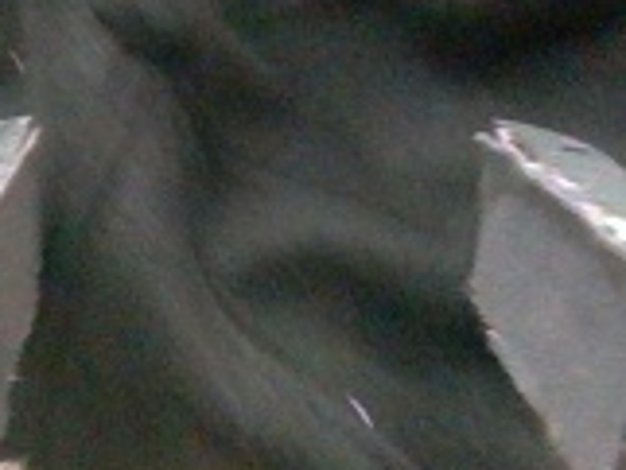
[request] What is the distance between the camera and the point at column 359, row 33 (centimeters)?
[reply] The camera is 16 centimeters from the point at column 359, row 33.
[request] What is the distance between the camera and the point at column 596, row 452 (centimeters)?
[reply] The camera is 9 centimeters from the point at column 596, row 452.
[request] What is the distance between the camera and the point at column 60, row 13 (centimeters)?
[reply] The camera is 12 centimeters from the point at column 60, row 13.
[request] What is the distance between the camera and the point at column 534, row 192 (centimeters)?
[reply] The camera is 10 centimeters from the point at column 534, row 192.
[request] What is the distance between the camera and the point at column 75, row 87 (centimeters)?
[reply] The camera is 12 centimeters from the point at column 75, row 87.
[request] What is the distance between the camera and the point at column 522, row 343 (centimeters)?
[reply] The camera is 10 centimeters from the point at column 522, row 343.
